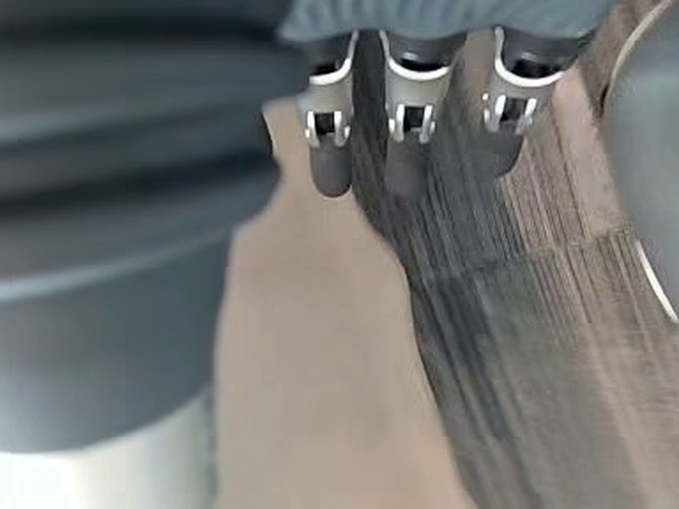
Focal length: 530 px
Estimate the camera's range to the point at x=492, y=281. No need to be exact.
62 cm.
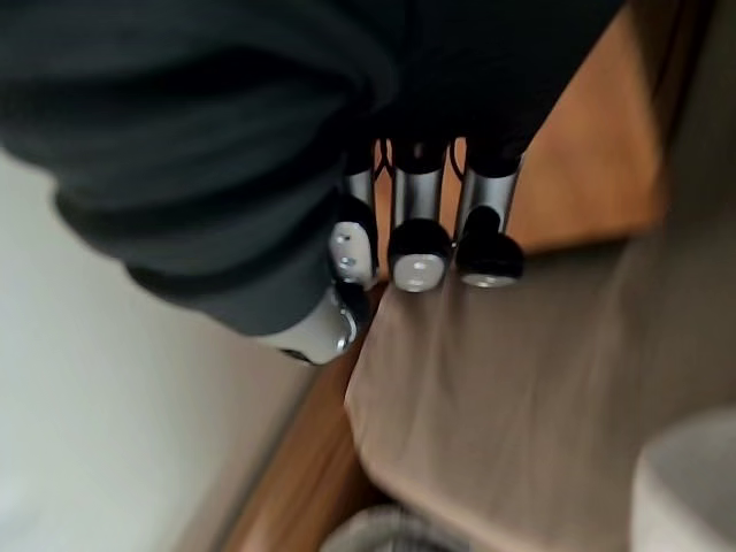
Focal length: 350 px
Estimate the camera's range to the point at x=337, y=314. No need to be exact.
10 cm.
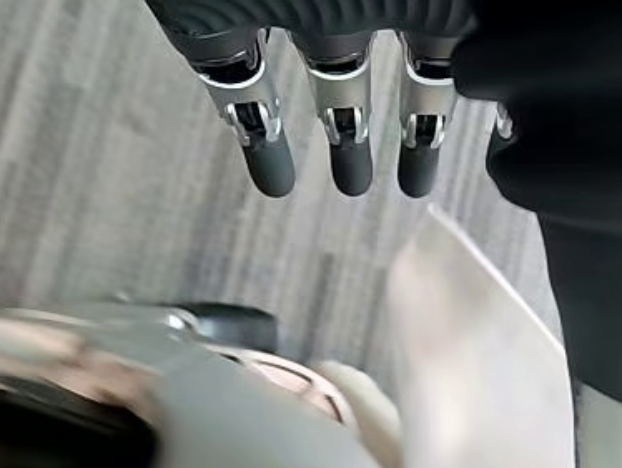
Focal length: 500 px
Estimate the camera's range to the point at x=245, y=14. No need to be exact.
9 cm.
